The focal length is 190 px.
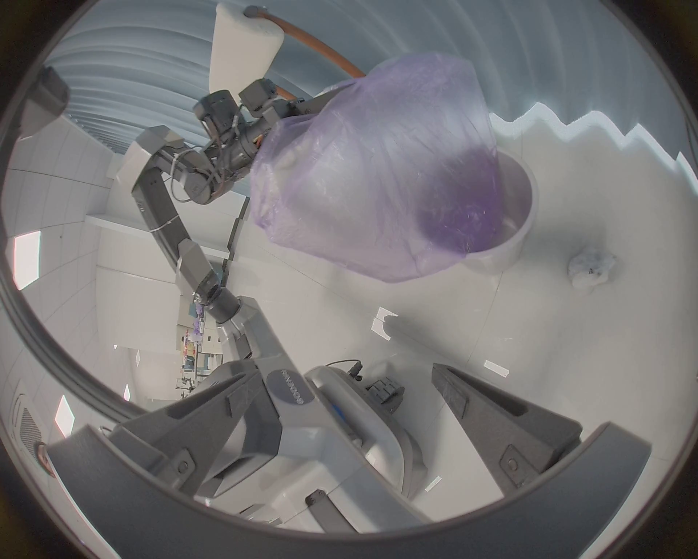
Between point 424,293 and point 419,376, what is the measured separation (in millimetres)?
228

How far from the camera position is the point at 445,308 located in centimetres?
45.9

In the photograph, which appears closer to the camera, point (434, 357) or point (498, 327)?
point (498, 327)

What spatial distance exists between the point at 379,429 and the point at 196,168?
55.9cm

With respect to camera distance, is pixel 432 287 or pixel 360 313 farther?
pixel 360 313

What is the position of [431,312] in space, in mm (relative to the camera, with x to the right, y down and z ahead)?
(225, 84, 482)

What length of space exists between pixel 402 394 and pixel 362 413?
0.614 ft

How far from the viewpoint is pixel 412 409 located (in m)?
0.454

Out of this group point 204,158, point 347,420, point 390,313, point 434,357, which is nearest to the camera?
point 204,158

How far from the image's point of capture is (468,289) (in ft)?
1.421

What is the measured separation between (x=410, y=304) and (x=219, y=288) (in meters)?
0.522

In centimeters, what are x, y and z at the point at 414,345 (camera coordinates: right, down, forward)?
(18.5, 18.0, 49.3)

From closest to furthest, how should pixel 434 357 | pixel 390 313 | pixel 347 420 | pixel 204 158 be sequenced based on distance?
pixel 204 158, pixel 347 420, pixel 434 357, pixel 390 313

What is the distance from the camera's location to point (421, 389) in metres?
0.449

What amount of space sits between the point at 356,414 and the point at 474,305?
0.375m

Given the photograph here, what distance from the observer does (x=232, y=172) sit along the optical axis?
203 mm

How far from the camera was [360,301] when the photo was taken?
676mm

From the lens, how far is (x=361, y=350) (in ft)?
2.092

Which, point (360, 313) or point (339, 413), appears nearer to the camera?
point (339, 413)

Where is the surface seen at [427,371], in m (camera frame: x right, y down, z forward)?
(0.212, 0.241, 0.454)

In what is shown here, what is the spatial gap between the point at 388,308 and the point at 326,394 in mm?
307

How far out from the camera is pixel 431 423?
0.405m

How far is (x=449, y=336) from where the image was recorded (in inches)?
17.16
